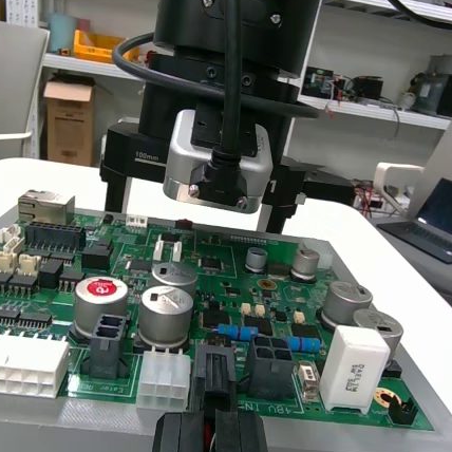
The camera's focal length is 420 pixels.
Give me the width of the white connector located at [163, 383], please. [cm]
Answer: Roughly 1.4 cm.
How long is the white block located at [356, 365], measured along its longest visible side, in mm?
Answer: Roughly 26 mm.
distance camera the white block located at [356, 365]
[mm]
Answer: Roughly 124 mm.
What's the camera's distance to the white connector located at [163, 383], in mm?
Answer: Roughly 117 mm.
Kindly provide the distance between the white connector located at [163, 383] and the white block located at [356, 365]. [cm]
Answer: Roughly 5.8 cm.
